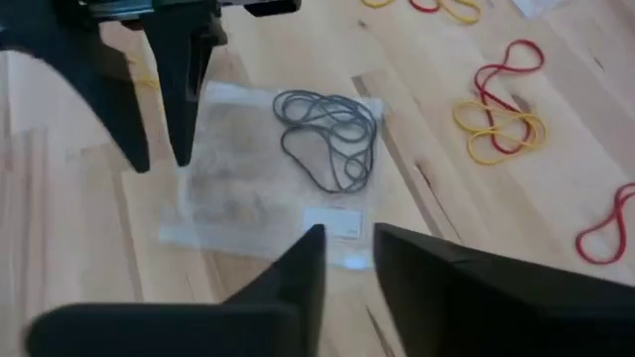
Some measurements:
### How far to go forward till I'm level with the white label at pixel 340,221? A rough figure will do. Say it as you would aloud.
Thirteen centimetres.

